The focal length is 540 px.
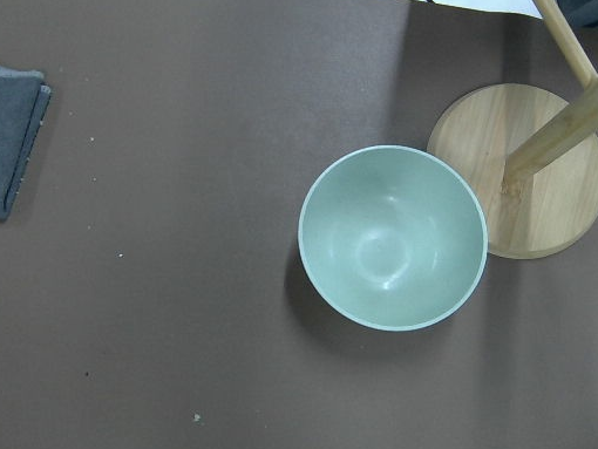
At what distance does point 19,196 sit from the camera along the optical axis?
439mm

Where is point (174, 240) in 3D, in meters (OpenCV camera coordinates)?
(-0.100, 0.013, 0.434)

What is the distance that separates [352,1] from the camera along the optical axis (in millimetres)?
488

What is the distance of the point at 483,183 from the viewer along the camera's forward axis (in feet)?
1.447

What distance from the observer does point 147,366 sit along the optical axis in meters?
0.412

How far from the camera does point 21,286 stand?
423 mm

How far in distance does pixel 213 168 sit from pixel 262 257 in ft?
0.279

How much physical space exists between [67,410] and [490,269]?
34.4 cm

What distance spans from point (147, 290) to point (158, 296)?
1.0 cm

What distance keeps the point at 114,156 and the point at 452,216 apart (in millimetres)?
275

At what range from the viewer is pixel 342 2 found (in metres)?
0.488

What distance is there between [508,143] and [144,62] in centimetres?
31.5

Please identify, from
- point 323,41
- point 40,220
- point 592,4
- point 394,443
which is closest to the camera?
point 394,443

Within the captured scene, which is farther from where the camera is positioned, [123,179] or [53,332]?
[123,179]

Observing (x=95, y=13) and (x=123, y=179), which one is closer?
(x=123, y=179)

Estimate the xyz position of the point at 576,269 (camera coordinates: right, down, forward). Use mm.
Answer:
(225, 36, 438)

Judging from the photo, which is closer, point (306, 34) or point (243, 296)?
point (243, 296)

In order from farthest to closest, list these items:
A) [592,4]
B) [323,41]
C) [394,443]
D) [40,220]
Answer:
[592,4] > [323,41] > [40,220] > [394,443]

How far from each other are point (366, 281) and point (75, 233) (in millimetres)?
233

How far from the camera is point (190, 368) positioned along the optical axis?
41.2 centimetres

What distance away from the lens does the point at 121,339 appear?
416 mm

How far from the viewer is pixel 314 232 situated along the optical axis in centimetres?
40.2

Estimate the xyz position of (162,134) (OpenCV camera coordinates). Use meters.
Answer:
(-0.114, -0.075, 0.455)
